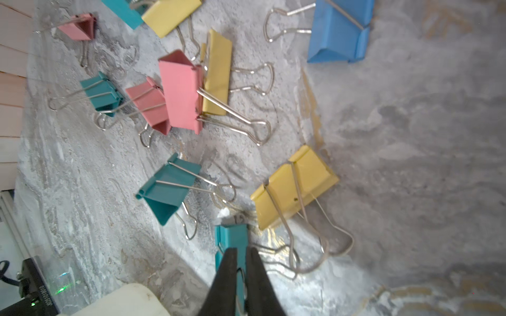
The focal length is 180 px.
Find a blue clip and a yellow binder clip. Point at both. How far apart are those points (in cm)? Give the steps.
Blue clip: at (102, 93), depth ≈ 19.4 cm
Yellow binder clip: at (217, 49), depth ≈ 12.3 cm
Offset in the image plane ≈ 13.5 cm
Depth offset = 19.4 - 12.3 = 7.1 cm
Distance = √(offset in the image plane² + depth offset²) = √(13.5² + 7.1²) = 15.3 cm
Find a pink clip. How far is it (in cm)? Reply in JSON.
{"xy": [79, 28], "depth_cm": 21.4}
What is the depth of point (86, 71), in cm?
23.4
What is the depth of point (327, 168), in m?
0.100
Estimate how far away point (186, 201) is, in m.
0.161
